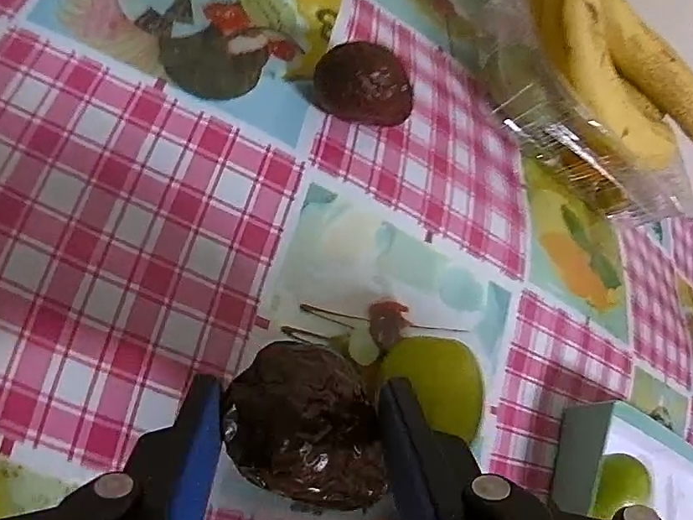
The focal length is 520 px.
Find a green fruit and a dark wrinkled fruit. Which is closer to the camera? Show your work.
Green fruit: pixel (442, 372), depth ≈ 15.5 cm
Dark wrinkled fruit: pixel (363, 85), depth ≈ 18.0 cm
Depths: 15.5 < 18.0
Answer: green fruit
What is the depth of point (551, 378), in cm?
22.9
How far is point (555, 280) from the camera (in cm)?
24.5
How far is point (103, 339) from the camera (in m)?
0.141
